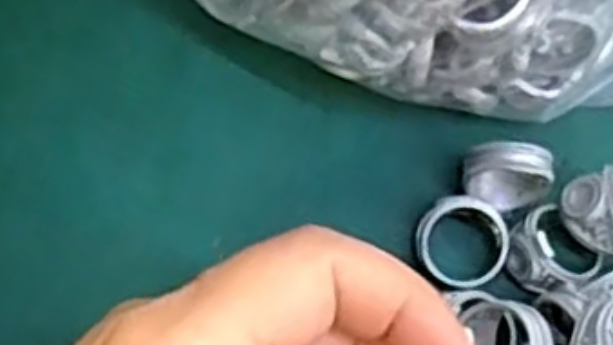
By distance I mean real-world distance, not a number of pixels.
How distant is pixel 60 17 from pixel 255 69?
62 millimetres

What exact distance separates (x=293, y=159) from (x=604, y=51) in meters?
0.092

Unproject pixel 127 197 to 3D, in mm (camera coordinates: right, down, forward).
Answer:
(-52, 7, 302)

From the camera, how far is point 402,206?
307 mm

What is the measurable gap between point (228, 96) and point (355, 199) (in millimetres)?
49

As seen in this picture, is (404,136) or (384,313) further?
(404,136)

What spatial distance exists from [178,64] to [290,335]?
14.1 cm

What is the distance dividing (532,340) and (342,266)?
0.090 meters

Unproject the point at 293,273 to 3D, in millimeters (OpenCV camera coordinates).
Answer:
(-2, 19, 197)

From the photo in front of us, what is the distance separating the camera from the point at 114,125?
309mm

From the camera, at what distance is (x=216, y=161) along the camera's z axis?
12.16 inches

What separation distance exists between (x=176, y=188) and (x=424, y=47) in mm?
81

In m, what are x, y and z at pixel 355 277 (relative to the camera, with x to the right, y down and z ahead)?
(0.009, 0.020, 0.201)

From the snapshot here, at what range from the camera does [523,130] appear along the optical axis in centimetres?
32.5

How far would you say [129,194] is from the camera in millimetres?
302

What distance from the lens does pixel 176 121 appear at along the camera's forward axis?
1.023 ft

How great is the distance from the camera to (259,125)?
12.42 inches

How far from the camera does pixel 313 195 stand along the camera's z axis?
1.008 ft

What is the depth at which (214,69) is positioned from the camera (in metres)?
0.320
